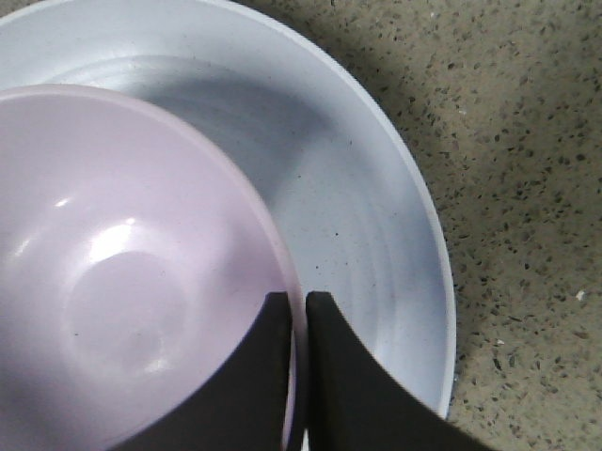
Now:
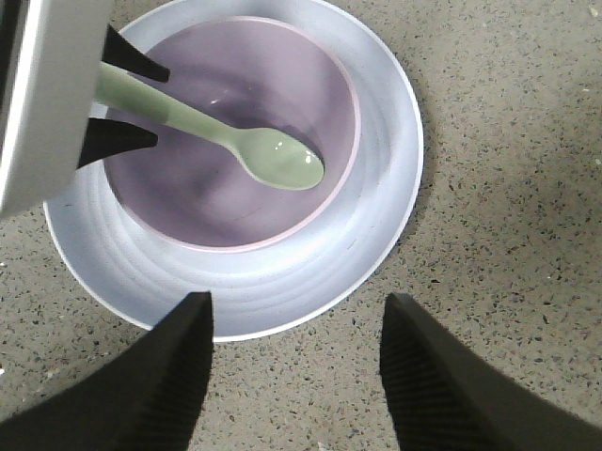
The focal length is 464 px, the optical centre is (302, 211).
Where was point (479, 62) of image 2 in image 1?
[564, 127]
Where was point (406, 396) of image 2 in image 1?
on the gripper
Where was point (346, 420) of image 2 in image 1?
out of view
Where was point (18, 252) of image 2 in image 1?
out of view
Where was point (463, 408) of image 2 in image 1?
on the gripper
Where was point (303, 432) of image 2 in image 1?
out of view
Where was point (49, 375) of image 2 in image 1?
out of view
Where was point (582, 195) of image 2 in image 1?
out of view
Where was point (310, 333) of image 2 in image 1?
out of view
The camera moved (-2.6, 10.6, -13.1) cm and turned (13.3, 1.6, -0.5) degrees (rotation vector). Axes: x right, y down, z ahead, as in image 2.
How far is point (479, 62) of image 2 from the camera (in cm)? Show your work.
Same point in image 1: (564, 127)
Lens distortion: small
Without the rotation = (564, 127) rotated by (-13.3, -1.6, 0.5) degrees = (544, 238)
Disparity in y = 238 - 62 = 176 px
Pixels from centre = 238 - 211 = 27 px
Depth = (focal length * move down - pixels from centre * move ahead) / disparity = (464 * 10.6 - 27 * (-13.1)) / 176 = (4918.4 - (-353.7)) / 176 = 5272.1 / 176 = 30.0 cm
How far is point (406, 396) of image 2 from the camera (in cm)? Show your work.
Same point in image 1: it moves with the camera, so can't triangulate
Depth by eye ~ 9.9 cm
